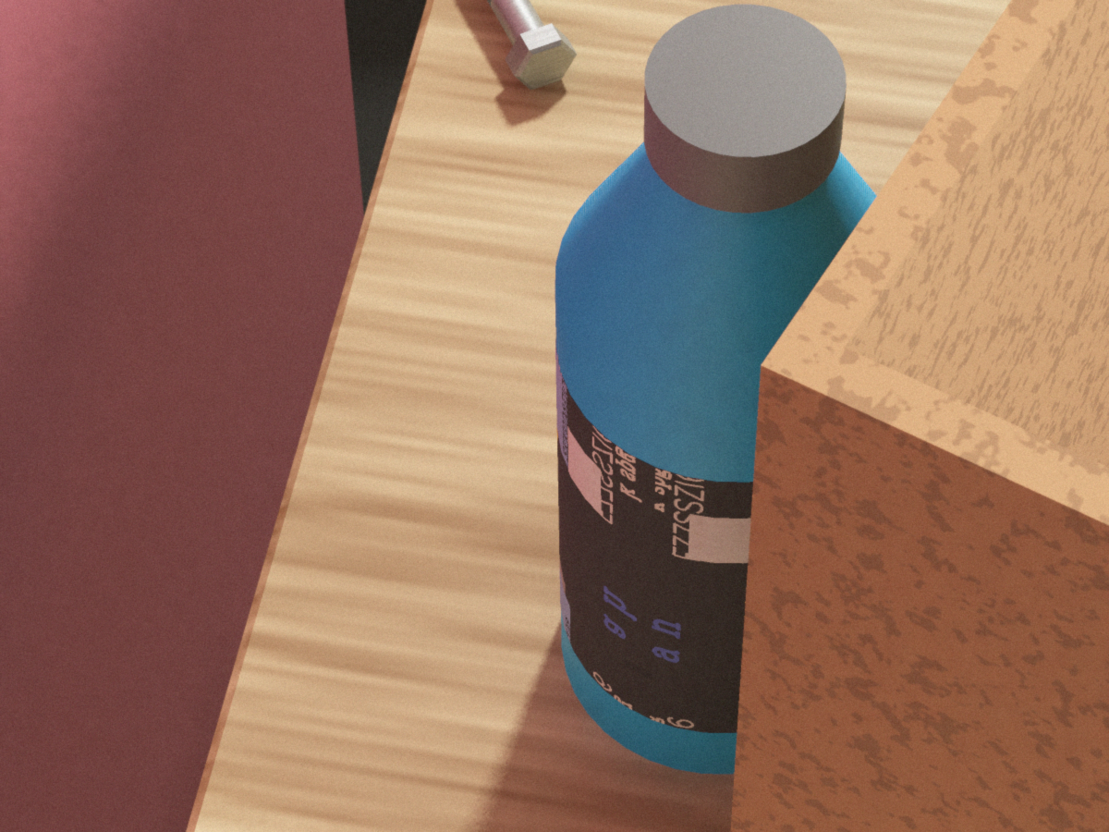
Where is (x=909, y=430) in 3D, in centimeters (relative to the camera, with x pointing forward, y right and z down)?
(38.7, 4.1, 0.2)

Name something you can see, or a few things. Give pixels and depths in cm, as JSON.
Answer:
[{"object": "bottle", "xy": [687, 366], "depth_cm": 51.9}]

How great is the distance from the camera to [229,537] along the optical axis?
90.4cm

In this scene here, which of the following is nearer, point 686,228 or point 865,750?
point 865,750

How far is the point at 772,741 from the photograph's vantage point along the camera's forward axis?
0.459 metres

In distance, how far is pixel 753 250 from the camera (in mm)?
508

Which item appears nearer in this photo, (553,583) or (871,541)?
(871,541)

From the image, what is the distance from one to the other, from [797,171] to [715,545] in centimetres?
7.9

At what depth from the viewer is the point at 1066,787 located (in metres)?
0.426

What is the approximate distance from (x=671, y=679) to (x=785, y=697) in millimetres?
140

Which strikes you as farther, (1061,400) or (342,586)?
(342,586)

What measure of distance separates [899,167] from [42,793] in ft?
1.281

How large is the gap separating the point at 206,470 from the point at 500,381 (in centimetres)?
21.6

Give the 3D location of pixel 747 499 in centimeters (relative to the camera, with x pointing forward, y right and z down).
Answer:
(53.9, 3.1, 1.3)

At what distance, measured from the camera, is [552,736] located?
2.024 feet

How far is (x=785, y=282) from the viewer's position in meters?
0.512

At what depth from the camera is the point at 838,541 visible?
1.351ft

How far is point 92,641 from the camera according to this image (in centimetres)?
77.4
